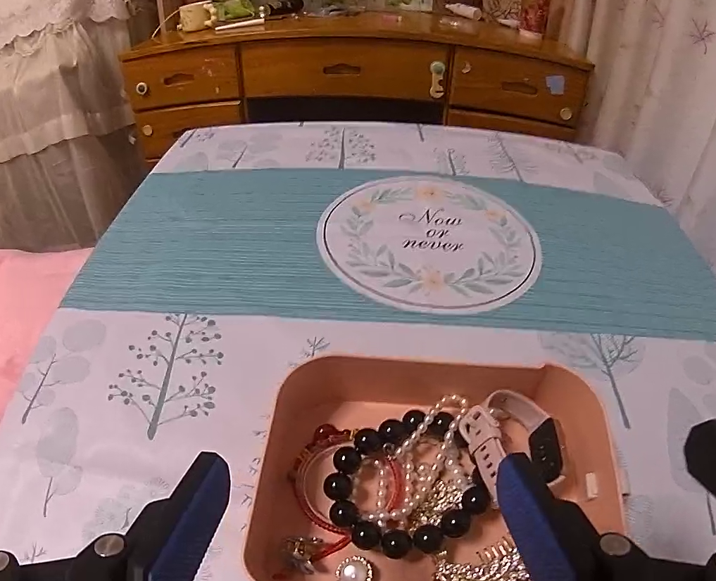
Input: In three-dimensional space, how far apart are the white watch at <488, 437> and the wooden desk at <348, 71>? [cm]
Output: I get 96.1 cm.
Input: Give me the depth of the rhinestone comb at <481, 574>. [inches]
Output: I'd estimate 6.8 in.
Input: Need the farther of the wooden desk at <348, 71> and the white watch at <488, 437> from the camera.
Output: It's the wooden desk.
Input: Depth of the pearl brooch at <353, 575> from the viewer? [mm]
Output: It's about 183 mm away.
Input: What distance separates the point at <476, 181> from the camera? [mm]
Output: It's about 471 mm away.
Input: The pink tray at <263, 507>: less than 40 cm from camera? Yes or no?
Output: Yes
